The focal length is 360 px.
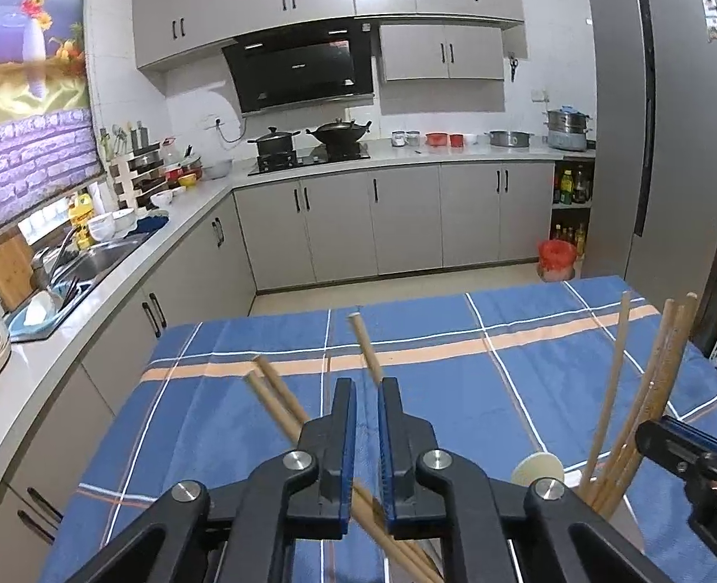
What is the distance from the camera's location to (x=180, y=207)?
1551 millimetres

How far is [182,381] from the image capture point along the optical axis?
17.22 inches

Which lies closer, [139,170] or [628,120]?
[628,120]

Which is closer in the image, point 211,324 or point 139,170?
point 211,324

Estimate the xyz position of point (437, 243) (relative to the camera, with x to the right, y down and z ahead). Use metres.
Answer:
(0.482, -0.296, 2.170)

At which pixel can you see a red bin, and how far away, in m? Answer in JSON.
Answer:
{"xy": [557, 259], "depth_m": 1.961}

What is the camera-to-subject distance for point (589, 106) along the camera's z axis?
7.272 ft

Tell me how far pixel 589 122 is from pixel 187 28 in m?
2.907

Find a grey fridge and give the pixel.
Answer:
[664, 139]

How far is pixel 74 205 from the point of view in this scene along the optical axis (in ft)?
3.957

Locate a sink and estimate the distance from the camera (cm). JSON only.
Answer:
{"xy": [94, 256], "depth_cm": 110.3}

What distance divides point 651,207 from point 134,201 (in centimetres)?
248.0

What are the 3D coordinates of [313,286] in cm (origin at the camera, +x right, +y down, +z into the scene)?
(-28.9, -3.0, 229.6)

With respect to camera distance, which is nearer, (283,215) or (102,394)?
(102,394)

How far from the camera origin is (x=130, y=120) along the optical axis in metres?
1.646

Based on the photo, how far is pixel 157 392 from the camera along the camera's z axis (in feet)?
1.381

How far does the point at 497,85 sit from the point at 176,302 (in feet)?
8.006

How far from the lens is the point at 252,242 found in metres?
2.097

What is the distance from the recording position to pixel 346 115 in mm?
2257

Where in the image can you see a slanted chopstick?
(364, 342)

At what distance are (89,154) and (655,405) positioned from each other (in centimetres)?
199.0
